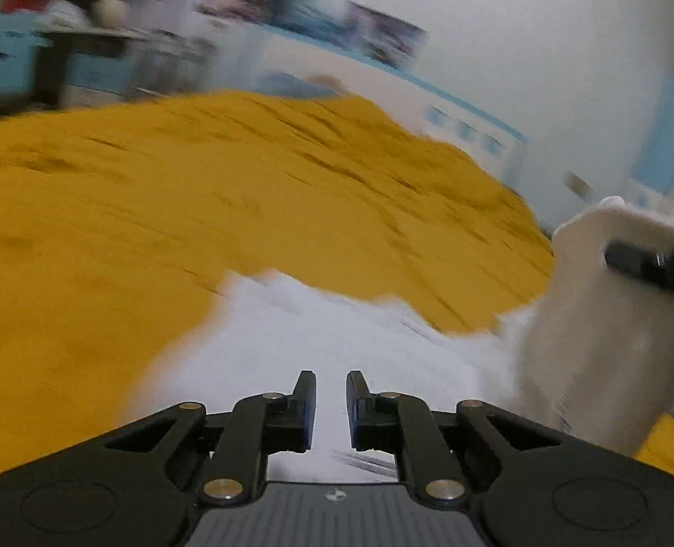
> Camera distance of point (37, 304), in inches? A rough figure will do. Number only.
8
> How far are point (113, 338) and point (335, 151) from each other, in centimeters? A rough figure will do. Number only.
120
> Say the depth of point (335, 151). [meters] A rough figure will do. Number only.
1.31
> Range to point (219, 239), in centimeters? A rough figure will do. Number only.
44
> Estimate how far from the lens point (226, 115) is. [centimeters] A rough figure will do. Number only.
104
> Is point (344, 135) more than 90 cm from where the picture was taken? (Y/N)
Y
